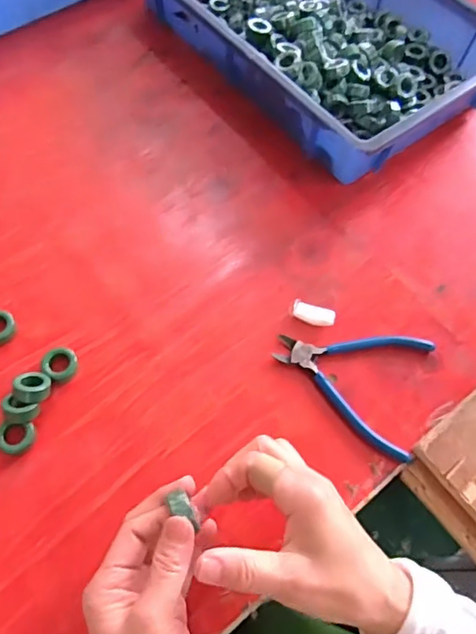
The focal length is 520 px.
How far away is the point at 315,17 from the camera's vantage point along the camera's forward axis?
2.001ft

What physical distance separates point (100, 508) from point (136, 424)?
71mm

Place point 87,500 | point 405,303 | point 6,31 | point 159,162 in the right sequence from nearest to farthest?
point 87,500 < point 405,303 < point 159,162 < point 6,31

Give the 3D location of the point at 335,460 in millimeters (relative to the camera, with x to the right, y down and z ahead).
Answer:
(84, 123, 463)

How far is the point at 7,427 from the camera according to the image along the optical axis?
1.438 feet

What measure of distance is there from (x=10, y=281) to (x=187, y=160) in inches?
9.39

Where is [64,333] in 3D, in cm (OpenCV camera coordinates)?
(-16.4, 1.5, 49.3)

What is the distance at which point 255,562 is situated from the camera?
0.311 m

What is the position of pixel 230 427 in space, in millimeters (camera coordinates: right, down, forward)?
(-7, 95, 464)

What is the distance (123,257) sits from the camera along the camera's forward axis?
0.532 metres

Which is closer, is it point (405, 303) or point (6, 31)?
point (405, 303)

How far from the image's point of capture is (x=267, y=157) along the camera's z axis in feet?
1.998

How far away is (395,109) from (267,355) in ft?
1.071

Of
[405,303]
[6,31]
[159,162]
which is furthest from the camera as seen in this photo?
[6,31]

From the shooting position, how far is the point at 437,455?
0.460 meters

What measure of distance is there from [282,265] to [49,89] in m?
0.370

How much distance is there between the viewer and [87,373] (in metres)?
0.478

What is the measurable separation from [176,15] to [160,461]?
1.811 feet

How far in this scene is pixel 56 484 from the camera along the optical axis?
434mm

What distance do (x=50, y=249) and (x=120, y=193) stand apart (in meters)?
0.096

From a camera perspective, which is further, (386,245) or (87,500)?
(386,245)

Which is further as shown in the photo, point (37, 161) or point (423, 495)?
point (37, 161)

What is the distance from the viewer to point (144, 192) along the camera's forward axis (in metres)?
0.564
